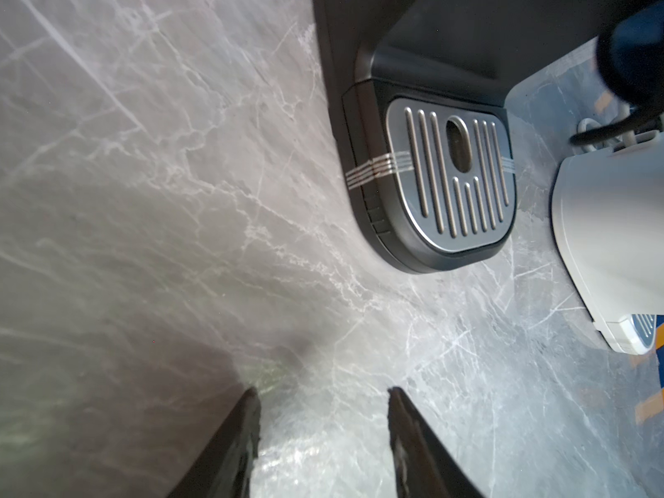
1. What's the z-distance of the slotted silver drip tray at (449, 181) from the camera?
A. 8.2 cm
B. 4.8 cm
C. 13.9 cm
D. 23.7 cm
C. 13.9 cm
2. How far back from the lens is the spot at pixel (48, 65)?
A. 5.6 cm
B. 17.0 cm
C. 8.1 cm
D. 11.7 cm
C. 8.1 cm
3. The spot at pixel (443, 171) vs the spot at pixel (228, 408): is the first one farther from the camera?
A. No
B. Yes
B. Yes
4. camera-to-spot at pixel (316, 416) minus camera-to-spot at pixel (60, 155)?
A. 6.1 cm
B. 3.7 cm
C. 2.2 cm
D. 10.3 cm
B. 3.7 cm
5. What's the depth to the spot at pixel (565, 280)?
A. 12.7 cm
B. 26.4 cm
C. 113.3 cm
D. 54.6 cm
B. 26.4 cm
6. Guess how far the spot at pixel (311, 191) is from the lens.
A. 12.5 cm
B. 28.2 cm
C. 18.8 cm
A. 12.5 cm
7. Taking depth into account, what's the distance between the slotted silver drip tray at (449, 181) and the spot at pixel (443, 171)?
0.6 cm
